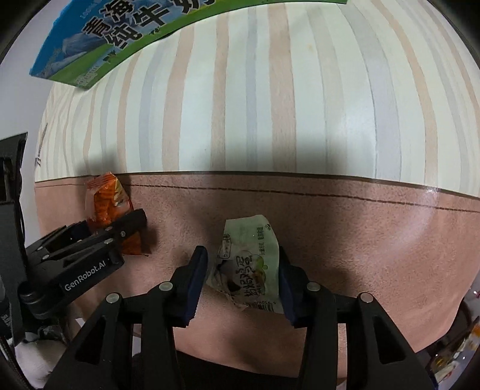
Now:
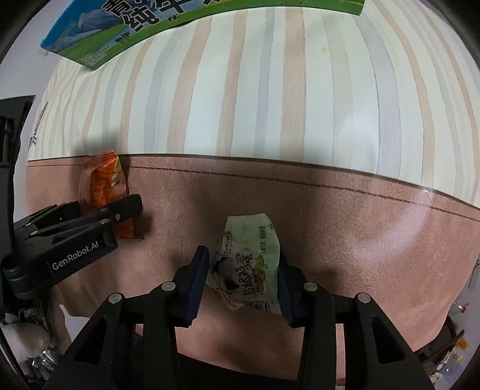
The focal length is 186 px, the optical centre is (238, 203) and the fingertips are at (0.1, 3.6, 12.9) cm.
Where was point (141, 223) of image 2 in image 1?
[147, 236]
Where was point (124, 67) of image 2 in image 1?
[115, 85]
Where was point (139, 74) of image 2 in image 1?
[129, 91]
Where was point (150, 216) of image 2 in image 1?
[155, 230]
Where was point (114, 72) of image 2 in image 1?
[107, 90]
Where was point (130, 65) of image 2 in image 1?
[121, 82]
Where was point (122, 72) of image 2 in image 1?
[113, 89]
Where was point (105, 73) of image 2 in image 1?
[98, 92]
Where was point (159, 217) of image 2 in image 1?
[163, 232]
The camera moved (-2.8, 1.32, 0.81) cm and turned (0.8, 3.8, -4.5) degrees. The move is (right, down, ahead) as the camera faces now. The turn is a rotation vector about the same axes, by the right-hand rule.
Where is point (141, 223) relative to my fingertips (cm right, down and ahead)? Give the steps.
Match in image 1: (147, 236)
Lens distortion: too large to triangulate
Depth ≈ 15.0 cm
Right of the camera ≈ -8.7 cm
Down from the camera ≈ 1.8 cm
From the fingertips = (right, down, depth) - fingertips = (-8.7, 1.8, 15.0) - (0.1, 3.6, 12.9) = (-8.8, -1.8, 2.1) cm
Between the fingers? no
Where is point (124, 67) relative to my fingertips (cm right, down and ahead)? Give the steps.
Match in image 1: (115, 85)
Lens distortion: too large to triangulate
Depth ≈ 13.3 cm
Right of the camera ≈ -12.5 cm
Down from the camera ≈ -14.9 cm
From the fingertips = (right, down, depth) - fingertips = (-12.5, -14.9, 13.3) - (0.1, 3.6, 12.9) = (-12.6, -18.5, 0.4) cm
Between the fingers? no
